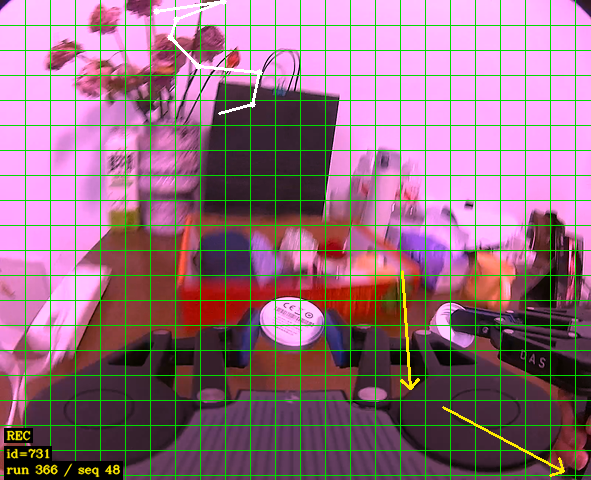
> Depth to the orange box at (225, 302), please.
0.287 meters
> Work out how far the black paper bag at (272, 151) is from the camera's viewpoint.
0.526 meters
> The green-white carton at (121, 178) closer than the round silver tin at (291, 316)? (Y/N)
N
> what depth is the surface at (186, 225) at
0.416 meters
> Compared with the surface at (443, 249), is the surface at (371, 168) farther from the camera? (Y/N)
Y
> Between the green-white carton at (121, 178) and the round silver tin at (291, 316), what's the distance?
0.526 meters
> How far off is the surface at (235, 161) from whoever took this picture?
0.520 meters
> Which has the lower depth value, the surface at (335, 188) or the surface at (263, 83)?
the surface at (263, 83)
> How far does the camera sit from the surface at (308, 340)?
0.134 meters
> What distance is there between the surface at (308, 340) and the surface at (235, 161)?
0.459 meters
